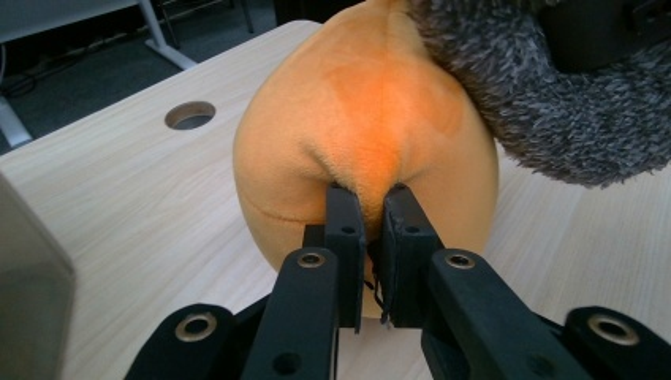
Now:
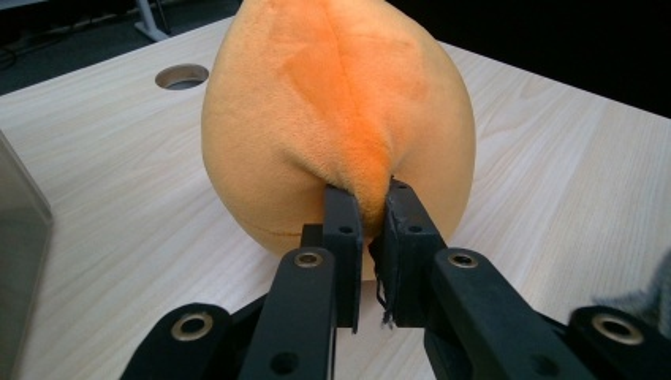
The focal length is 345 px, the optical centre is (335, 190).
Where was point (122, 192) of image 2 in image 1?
[138, 241]
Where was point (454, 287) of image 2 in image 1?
on the gripper
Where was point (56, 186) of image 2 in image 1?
[77, 237]
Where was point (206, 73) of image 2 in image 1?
[213, 110]
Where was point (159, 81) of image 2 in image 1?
[168, 121]
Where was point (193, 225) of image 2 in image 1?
[206, 273]
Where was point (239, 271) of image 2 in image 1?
hidden
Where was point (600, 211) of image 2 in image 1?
[607, 241]
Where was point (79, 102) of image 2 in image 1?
[95, 147]
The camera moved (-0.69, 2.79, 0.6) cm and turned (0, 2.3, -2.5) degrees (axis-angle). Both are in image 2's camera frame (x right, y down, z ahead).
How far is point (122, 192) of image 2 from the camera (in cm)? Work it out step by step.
Match in image 1: (138, 241)
Lens distortion: small
Corrected for the turn = (138, 241) rotated by (0, -2.3, 2.5) degrees = (117, 233)
Disparity in y = 233 - 192 = 41 px
Pixels from centre = 233 - 190 = 43 px
Depth = (focal length * move down - pixels from centre * move ahead) / disparity = (345 * 2.79 - 43 * 0.6) / 41 = (962.55 - 25.8) / 41 = 936.75 / 41 = 22.8 cm
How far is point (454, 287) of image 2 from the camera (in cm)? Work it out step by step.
Match in image 1: it moves with the camera, so can't triangulate
Estimated depth: about 6.3 cm
